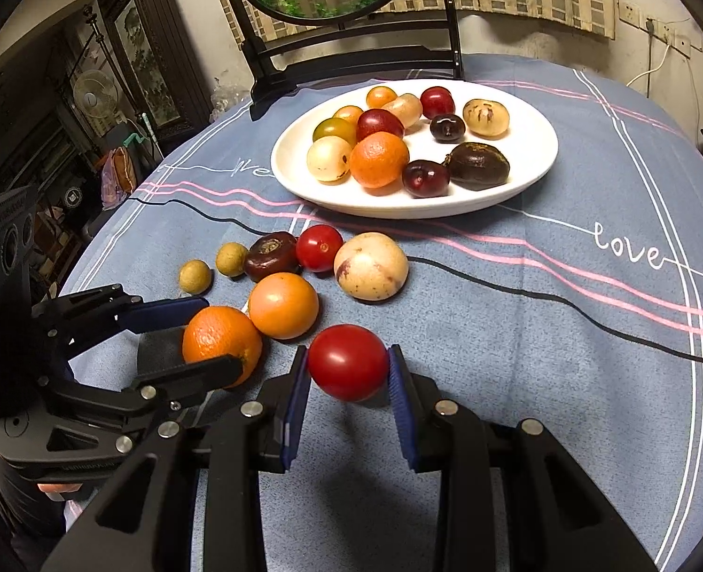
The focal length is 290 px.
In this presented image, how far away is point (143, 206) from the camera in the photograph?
328 mm

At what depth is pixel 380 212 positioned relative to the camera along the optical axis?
0.16 meters

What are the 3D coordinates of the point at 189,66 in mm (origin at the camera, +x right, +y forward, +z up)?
(-834, 981, 1119)

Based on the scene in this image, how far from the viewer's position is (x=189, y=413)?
149mm

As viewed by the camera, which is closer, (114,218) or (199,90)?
(114,218)

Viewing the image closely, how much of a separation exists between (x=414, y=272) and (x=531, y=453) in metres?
0.12

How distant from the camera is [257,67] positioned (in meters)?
0.39

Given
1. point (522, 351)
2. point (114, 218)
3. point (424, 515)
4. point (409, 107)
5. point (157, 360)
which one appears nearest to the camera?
point (424, 515)

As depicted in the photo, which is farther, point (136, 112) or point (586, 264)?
point (136, 112)

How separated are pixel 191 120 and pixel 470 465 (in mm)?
1690

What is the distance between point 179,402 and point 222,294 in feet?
0.36

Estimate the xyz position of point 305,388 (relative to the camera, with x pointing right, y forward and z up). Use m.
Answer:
(-0.017, 0.102, -0.038)

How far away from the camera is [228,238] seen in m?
0.23

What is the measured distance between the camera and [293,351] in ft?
0.53

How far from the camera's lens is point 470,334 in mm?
137

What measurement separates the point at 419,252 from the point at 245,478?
0.503 feet

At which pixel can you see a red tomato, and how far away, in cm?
[347,361], 10.3 cm

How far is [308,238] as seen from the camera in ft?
0.57
